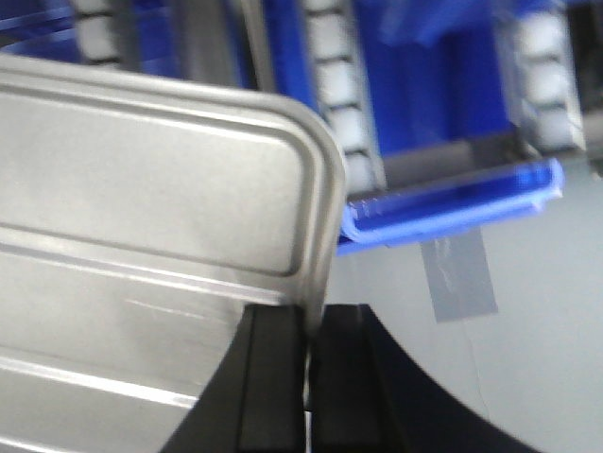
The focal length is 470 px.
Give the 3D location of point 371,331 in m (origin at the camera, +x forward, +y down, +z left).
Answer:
(0.099, 0.022, -0.015)

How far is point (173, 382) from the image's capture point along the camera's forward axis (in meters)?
0.152

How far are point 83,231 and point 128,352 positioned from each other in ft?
0.138

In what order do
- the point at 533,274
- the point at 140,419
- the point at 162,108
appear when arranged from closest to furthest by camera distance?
the point at 162,108 → the point at 140,419 → the point at 533,274

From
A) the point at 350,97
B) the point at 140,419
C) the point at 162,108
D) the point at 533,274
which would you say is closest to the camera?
the point at 162,108

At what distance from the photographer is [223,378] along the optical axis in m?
0.085

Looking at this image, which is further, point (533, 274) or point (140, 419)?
point (533, 274)

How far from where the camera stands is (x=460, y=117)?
78.7 cm

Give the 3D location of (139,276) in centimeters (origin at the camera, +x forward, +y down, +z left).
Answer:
(14.0, 1.5, 4.8)

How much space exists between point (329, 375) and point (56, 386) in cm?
11.3

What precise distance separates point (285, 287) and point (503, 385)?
0.955 m

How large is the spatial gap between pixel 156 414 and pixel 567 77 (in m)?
0.334

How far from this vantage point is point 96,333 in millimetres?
150

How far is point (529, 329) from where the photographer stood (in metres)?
0.944

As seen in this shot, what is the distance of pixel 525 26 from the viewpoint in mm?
322

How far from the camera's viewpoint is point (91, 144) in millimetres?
130

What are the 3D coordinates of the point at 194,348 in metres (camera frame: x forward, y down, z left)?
(0.147, 0.038, 0.033)

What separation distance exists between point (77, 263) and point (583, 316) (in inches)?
40.92

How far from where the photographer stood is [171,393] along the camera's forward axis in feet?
0.505

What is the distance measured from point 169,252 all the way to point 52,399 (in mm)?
71

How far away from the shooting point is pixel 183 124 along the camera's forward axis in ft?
0.411

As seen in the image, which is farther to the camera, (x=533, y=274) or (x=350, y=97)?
(x=533, y=274)
